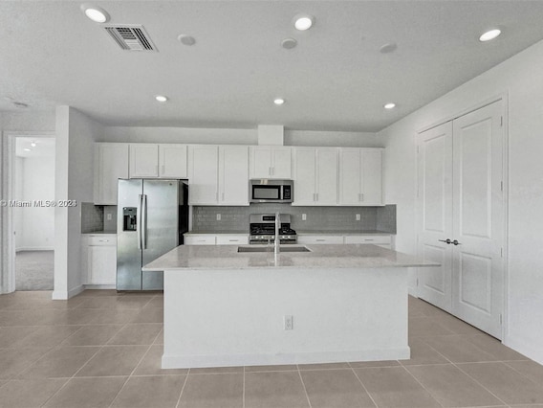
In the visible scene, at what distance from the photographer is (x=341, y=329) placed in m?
2.45

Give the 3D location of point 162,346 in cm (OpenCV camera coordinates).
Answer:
(-105, 136, 268)

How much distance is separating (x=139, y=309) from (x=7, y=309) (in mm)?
1674

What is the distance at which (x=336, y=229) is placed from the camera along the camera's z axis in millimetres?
5313

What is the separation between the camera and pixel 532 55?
2.55 meters

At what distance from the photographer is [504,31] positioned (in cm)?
231

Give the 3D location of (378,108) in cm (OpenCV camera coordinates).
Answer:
(151, -136, 411)

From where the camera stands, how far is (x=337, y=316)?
96.5 inches

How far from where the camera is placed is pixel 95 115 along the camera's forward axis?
429 cm

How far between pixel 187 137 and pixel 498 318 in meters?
4.86

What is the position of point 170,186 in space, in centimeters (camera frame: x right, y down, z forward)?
(-157, -27, 432)

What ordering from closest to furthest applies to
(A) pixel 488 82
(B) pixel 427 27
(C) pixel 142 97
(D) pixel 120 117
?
1. (B) pixel 427 27
2. (A) pixel 488 82
3. (C) pixel 142 97
4. (D) pixel 120 117

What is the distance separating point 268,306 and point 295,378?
565 mm

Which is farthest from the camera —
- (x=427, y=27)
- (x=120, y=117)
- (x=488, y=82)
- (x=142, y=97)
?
(x=120, y=117)

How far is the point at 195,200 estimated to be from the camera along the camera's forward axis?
4781mm

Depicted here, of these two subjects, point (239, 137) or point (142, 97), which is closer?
point (142, 97)

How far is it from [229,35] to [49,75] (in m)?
2.14

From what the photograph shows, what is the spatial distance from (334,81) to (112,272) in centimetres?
421

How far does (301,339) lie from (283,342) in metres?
0.16

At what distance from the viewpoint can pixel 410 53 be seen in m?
2.61

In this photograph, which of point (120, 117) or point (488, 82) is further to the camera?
point (120, 117)

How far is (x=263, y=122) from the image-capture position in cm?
470

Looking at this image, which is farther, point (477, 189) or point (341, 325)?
point (477, 189)
